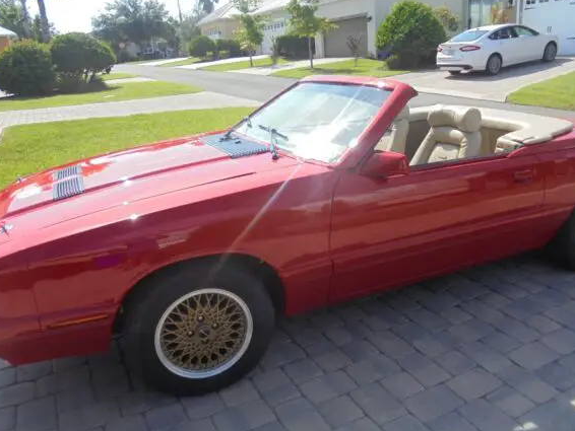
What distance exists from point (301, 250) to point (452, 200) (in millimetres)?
1065

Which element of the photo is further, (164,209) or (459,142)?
(459,142)

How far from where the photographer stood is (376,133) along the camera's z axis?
2.89 meters

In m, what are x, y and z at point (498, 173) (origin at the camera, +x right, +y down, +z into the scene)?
(1.36, -0.27, 3.26)

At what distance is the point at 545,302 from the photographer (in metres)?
3.50

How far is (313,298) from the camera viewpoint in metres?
2.89

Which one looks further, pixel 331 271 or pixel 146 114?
pixel 146 114

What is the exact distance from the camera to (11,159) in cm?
884

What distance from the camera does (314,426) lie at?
2.49 m

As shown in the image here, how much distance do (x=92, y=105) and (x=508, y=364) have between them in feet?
56.7

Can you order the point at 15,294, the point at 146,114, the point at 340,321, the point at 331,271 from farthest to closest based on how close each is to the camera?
the point at 146,114
the point at 340,321
the point at 331,271
the point at 15,294

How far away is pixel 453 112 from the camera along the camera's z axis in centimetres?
376

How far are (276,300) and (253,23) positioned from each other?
36670 millimetres

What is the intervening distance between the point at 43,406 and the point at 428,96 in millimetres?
13638

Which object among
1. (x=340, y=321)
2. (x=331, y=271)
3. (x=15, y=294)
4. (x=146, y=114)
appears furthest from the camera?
(x=146, y=114)

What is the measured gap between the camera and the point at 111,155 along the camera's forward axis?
369 cm

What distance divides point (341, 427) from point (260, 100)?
14755 mm

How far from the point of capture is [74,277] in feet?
7.57

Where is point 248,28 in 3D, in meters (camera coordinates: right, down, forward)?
(-2.82, -13.52, 36.56)

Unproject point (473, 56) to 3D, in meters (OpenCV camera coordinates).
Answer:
(6.30, -5.39, 16.97)

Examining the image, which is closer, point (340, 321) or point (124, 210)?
point (124, 210)

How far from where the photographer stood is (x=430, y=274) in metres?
3.24

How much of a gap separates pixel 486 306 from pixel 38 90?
81.7 ft
